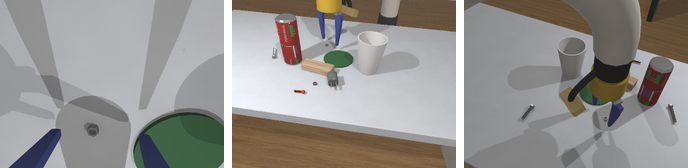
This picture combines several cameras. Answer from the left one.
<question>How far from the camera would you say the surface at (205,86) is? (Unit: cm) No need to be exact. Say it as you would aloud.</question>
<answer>Ten centimetres.</answer>
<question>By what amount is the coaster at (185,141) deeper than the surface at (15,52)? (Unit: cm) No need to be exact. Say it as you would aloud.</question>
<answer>Two centimetres.</answer>
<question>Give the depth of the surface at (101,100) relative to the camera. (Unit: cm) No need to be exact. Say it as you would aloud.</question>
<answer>Ten centimetres.</answer>
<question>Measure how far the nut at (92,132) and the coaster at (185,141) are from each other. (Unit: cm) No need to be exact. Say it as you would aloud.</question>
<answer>Nine centimetres.</answer>
